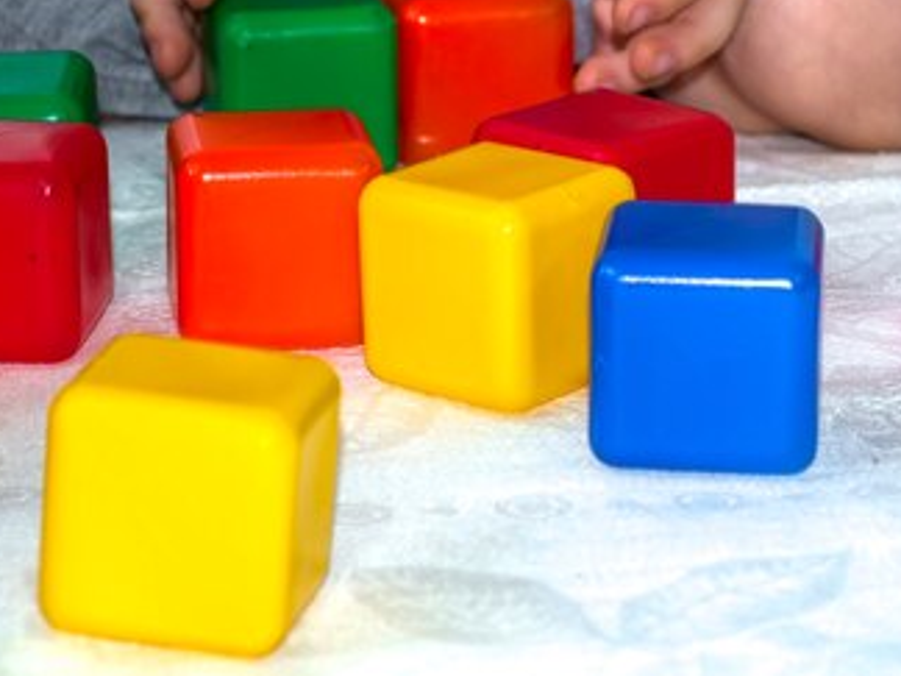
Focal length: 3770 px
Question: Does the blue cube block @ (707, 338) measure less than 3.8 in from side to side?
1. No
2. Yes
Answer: 2

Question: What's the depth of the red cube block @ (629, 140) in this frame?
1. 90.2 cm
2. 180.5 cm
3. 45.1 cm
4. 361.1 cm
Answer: 1

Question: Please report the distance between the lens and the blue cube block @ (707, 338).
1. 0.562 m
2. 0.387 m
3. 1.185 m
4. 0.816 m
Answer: 4

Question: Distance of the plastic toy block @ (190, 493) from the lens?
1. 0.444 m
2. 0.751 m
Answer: 2

